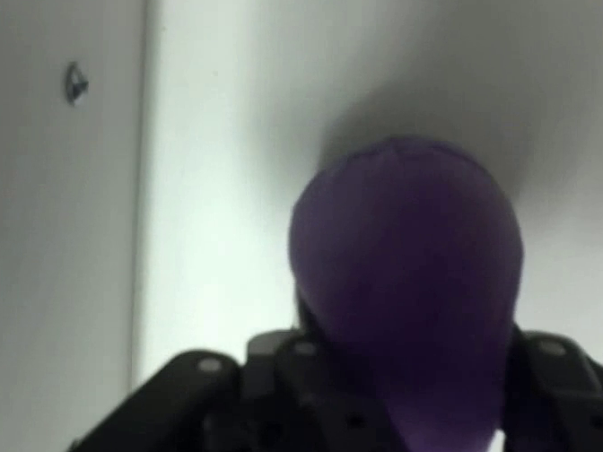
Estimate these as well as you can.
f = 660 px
1. Of the point at (391, 286) and the point at (147, 123), is the latter farther from the camera? Answer yes or no.
yes
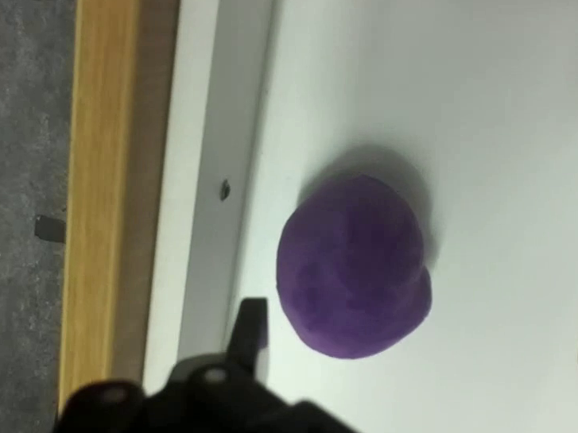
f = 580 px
2. Of the point at (461, 248) and the point at (75, 168), is the latter farther from the camera? Answer yes or no.
no
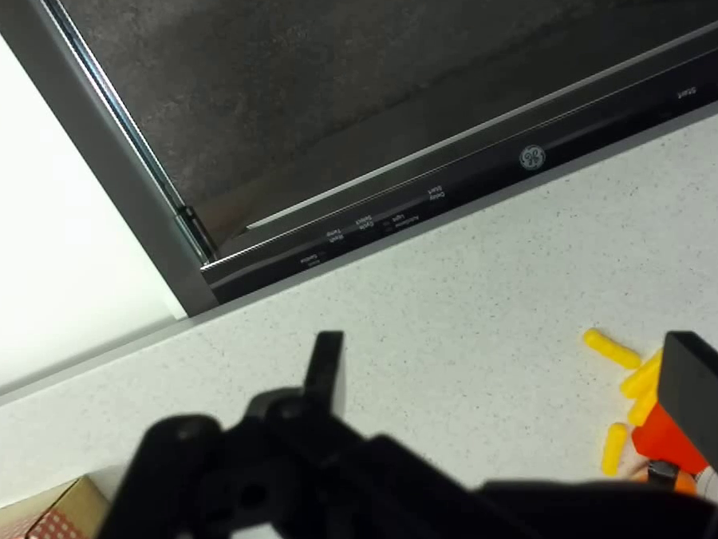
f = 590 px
3. Of the point at (548, 386) and the point at (540, 31), is the latter farther from the camera? Answer yes or no.
yes
